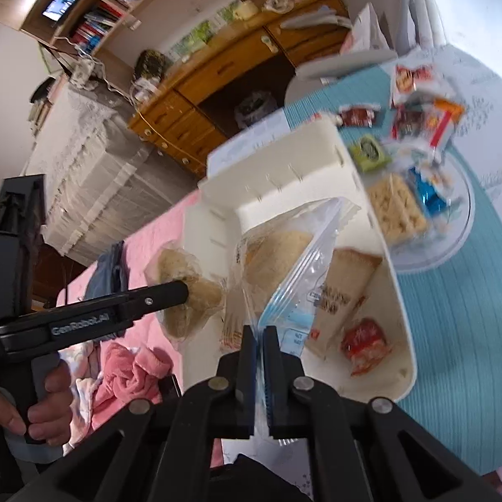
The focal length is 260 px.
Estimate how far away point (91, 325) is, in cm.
11.1
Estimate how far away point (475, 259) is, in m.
0.20
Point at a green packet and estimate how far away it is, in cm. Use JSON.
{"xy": [366, 151], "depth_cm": 30.3}
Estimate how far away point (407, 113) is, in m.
0.27
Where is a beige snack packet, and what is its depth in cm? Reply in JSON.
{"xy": [353, 267], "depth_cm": 26.3}
